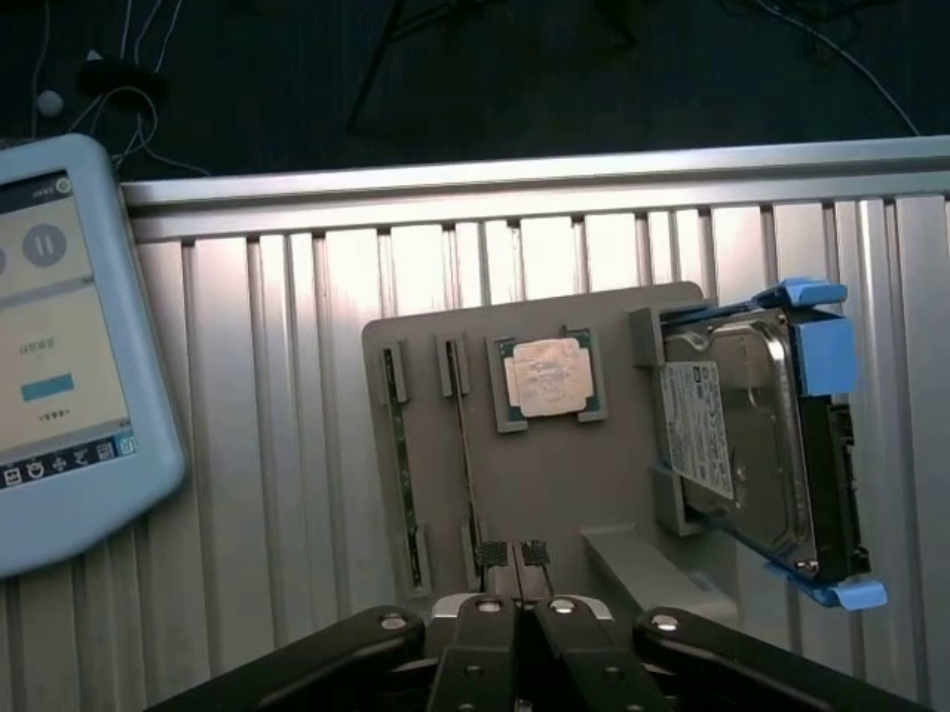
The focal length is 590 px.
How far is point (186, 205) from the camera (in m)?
0.356
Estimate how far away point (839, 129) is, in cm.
122.5
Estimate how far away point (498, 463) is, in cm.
34.9
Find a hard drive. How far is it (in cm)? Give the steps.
Position in the image: (760, 448)
Opposite edges: (745, 312), (775, 562)
Size in the image = √((775 − 745)² + (562 − 312)²) = 252 px
True size ≈ 10.1 cm
Depth = focal length × true size ÷ size in the image = 590 × 10.1 ÷ 252 = 23.6 cm
